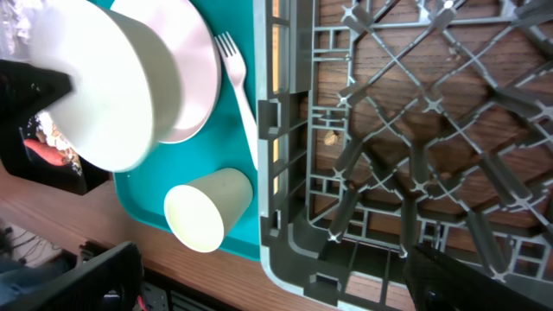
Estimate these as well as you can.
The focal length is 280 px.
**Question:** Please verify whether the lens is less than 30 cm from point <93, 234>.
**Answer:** no

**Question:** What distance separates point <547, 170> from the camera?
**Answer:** 22.1 cm

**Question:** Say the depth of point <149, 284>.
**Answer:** 48.9 cm

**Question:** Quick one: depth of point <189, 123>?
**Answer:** 35.4 cm

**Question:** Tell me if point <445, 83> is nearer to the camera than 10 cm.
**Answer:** no

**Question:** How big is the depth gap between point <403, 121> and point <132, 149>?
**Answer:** 3.8 cm

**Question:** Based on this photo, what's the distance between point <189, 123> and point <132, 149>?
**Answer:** 14.1 cm

